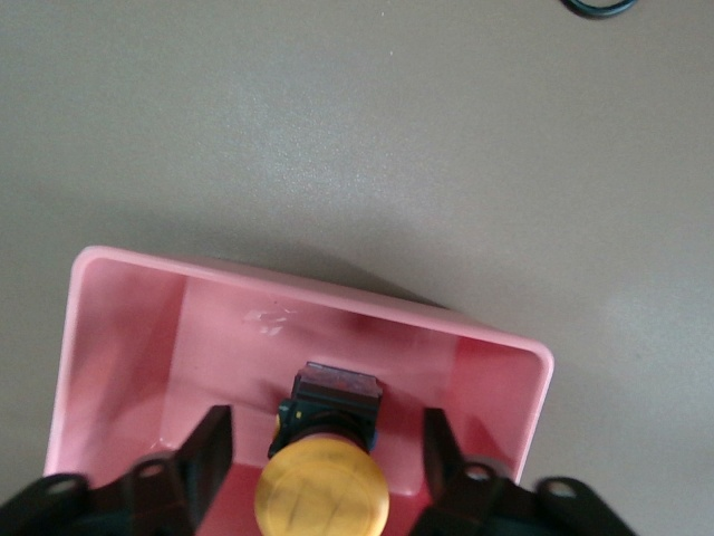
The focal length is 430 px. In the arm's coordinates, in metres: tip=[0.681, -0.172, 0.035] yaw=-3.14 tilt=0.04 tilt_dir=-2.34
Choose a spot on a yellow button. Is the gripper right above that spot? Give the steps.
Yellow button: at (321, 498)
Going straight down, the gripper lands at: (331, 427)
Offset right in the picture ≈ -0.001 m
Offset up in the picture ≈ 0.000 m
Picture right, in the arm's axes = (cos(yaw), sin(yaw)) = (cos(-3.14), sin(-3.14)) = (-1.000, -0.002)
Picture up, in the arm's axes = (-sin(yaw), cos(yaw)) = (0.002, -1.000)
Move = offset right × picture right + offset up × picture up = -0.001 × (-1.000, -0.002) + 0.000 × (0.002, -1.000) = (0.001, 0.000) m
Goal = tip + move = (0.681, -0.172) + (0.001, 0.000) = (0.682, -0.172) m
Distance to move = √(0.001² + 0.000²) = 0.001 m
Lined up (within 0.02 m)? 0.001 < 0.02, so yes
